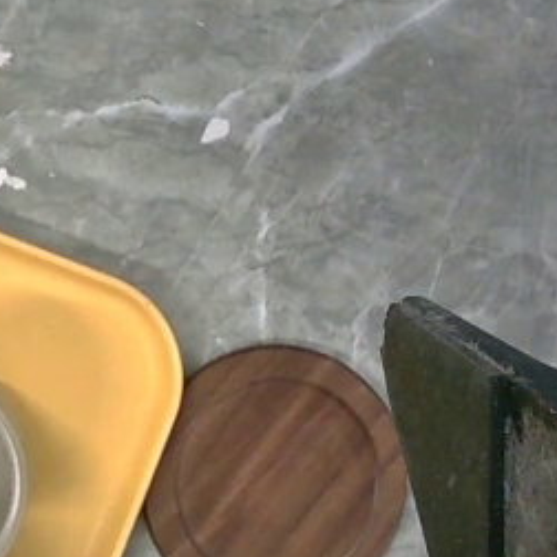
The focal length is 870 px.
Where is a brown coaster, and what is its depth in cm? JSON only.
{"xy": [272, 509], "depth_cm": 29.1}
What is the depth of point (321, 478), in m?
0.292
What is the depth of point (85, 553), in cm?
28.4
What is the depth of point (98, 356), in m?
0.288
